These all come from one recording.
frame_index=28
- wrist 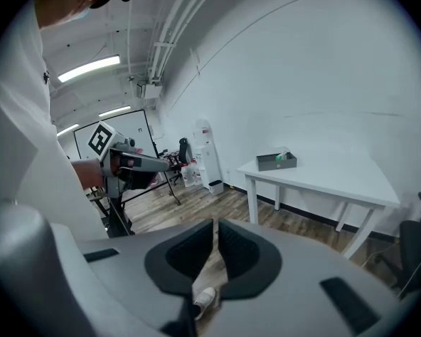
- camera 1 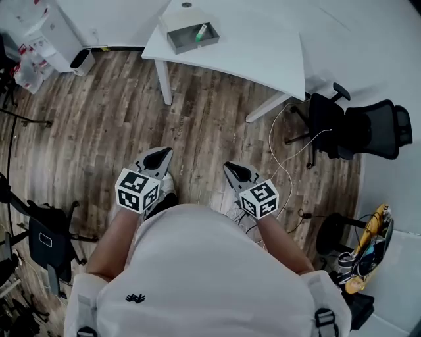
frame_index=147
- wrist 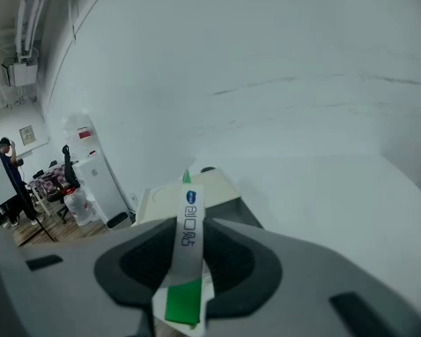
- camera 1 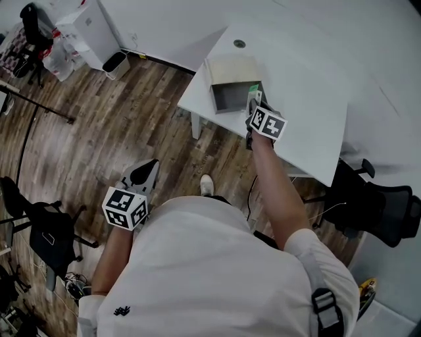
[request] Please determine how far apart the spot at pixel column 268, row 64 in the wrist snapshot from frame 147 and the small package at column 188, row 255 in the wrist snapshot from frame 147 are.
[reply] 0.56 metres.
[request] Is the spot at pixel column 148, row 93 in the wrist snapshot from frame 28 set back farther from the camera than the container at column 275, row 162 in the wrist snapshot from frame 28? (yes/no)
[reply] Yes.
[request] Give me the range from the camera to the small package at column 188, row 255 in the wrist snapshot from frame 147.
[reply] 0.09 metres.
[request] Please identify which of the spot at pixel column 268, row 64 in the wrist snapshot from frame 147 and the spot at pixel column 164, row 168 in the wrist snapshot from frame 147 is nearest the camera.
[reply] The spot at pixel column 268, row 64 in the wrist snapshot from frame 147.
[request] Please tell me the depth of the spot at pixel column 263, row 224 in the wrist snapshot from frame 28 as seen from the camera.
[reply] 1.01 metres.
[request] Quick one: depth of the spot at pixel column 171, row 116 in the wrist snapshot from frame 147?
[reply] 0.61 metres.
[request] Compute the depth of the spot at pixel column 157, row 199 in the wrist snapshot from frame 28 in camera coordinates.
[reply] 2.12 metres.
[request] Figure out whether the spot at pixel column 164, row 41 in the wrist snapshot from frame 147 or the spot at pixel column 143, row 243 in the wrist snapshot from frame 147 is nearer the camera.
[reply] The spot at pixel column 143, row 243 in the wrist snapshot from frame 147.
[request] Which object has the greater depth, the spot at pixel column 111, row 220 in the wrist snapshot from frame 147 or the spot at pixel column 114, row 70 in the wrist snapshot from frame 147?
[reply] The spot at pixel column 111, row 220 in the wrist snapshot from frame 147.
